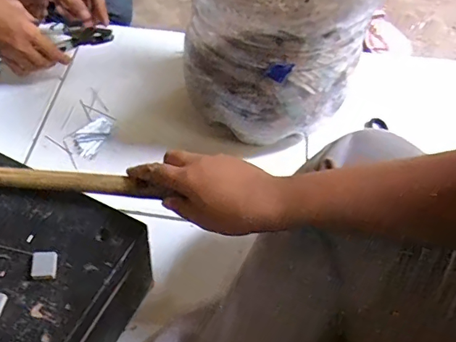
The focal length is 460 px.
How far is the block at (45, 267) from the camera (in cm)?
42.0
